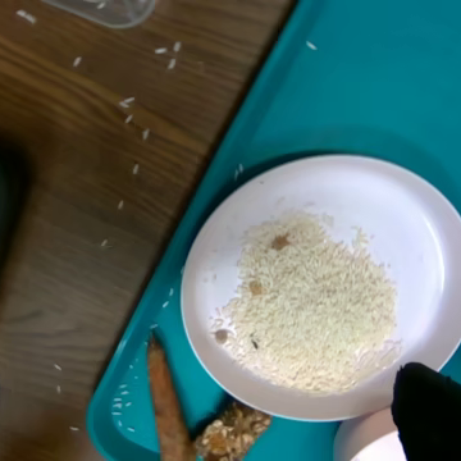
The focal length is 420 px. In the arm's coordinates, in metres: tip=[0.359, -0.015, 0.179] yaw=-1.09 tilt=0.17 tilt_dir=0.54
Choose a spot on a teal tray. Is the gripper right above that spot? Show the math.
Teal tray: pixel (450, 87)
Where the gripper would land: (199, 208)
Error right in the image ≈ 0.148 m
Error up in the image ≈ 0.073 m
Image right, in the arm's axes = (cos(yaw), sin(yaw)) = (cos(-1.09), sin(-1.09)) = (0.462, -0.887)
Image up, in the arm's axes = (-sin(yaw), cos(yaw)) = (0.887, 0.462)
Move = error right × image right + error up × image up = 0.148 × (0.462, -0.887) + 0.073 × (0.887, 0.462) = (0.133, -0.098) m
Target = tip + move = (0.359, -0.015) + (0.133, -0.098) = (0.492, -0.113) m
Length of the move = √(0.133² + (-0.098)²) = 0.165 m
Lined up (within 0.02 m)? 0.165 ≥ 0.02, so no
